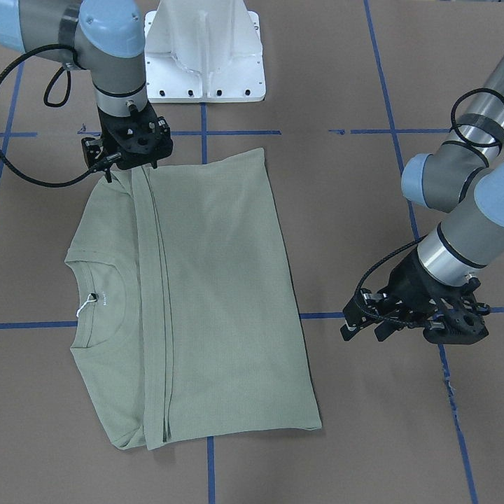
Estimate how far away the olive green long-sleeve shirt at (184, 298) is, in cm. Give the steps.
Endpoints: (69, 311), (300, 285)
Physical size ≈ 40.2 cm
Apparent size = sqrt((300 - 69)^2 + (311 - 285)^2) = 232 px
Focal length ≈ 480 px
Distance from the camera = focal length * physical size / apparent size = 480 * 40.2 / 232 = 83.2 cm
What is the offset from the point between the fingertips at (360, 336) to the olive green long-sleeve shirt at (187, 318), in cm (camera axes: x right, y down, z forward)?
-27.5, -1.6, 8.1
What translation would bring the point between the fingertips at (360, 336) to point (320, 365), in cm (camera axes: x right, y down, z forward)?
-5.2, 6.0, 6.5
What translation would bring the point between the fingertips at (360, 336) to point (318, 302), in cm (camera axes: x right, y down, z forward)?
-4.6, -4.2, 11.1
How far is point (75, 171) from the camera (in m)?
0.948
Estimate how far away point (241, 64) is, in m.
1.064
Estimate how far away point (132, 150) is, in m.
0.689
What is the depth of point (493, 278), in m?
0.888
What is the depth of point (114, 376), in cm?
78.3
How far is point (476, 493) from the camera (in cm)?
73.5
